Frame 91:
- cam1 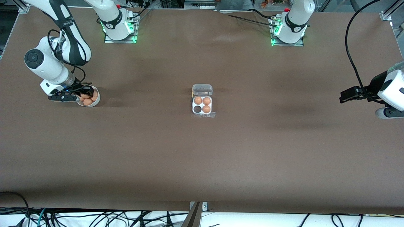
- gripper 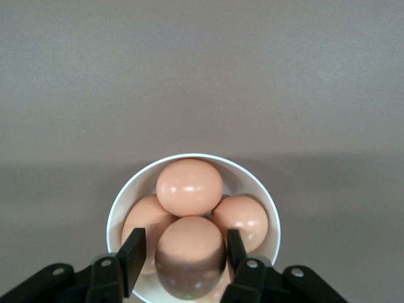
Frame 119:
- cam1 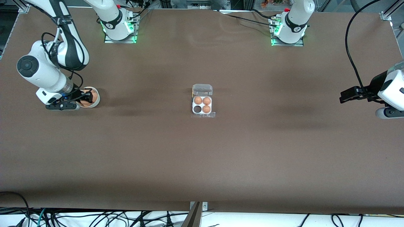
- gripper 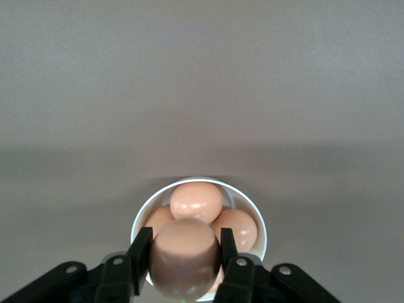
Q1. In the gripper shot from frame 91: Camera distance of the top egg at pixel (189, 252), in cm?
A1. 14 cm

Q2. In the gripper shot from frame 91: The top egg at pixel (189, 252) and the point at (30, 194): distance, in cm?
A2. 16 cm

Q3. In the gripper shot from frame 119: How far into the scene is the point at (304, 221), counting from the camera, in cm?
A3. 26 cm

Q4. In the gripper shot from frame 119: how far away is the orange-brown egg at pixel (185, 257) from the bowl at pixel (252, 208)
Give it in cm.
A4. 10 cm

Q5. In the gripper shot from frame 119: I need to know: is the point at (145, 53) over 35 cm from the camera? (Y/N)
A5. N

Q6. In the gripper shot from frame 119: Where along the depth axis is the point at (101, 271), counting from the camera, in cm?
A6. 12 cm

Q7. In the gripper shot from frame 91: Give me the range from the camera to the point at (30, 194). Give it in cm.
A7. 21 cm

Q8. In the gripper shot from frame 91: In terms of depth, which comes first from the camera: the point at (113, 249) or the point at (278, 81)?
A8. The point at (113, 249)

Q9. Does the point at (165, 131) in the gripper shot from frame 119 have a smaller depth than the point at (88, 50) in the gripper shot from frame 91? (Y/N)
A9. N

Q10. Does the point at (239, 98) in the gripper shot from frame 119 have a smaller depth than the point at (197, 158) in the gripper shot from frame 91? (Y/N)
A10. N

